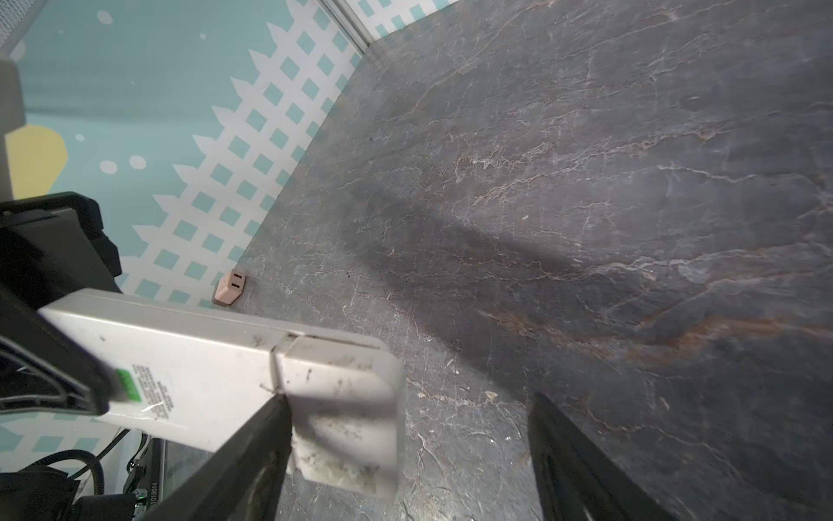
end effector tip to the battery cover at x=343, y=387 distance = 2.4 cm
